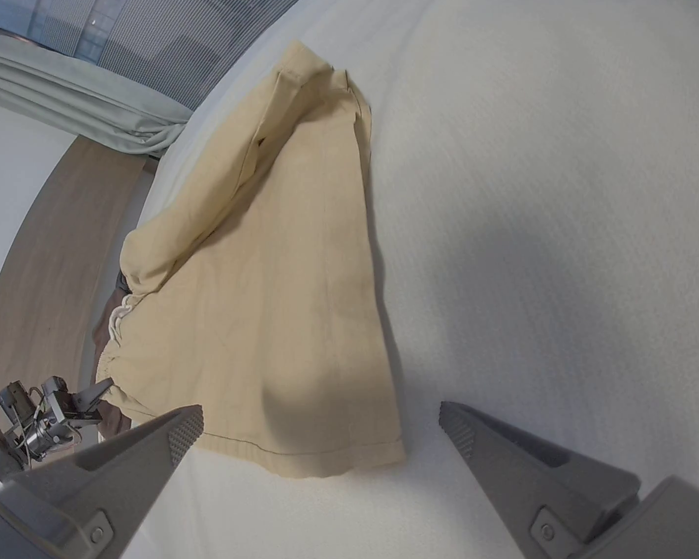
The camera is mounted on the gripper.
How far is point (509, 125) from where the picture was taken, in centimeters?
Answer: Point (509, 125) sits 9.0 centimeters from the camera.
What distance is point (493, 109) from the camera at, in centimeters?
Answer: Point (493, 109) sits 9.5 centimeters from the camera.
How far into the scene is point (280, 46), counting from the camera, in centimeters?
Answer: Looking through the camera, point (280, 46) is about 36.6 centimeters away.
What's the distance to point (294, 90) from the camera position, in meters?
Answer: Point (294, 90) is at a depth of 0.133 meters.
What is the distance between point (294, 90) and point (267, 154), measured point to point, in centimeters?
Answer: The Euclidean distance from point (294, 90) to point (267, 154) measures 5.3 centimeters.
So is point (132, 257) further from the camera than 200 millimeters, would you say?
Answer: yep
